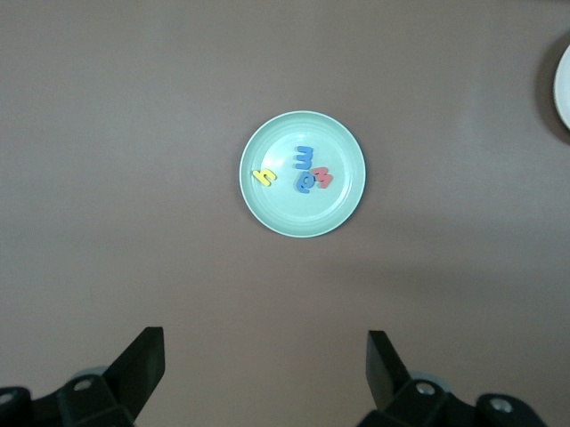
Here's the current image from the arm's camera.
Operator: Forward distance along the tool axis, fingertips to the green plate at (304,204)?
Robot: approx. 41.2 centimeters
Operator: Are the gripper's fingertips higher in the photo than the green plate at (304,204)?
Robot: no
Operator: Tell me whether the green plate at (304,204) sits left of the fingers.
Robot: no
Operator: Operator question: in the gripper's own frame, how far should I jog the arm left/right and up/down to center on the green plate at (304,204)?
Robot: right by 3.6 centimeters, then up by 4.8 centimeters
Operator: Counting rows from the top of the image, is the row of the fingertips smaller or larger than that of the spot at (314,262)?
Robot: larger
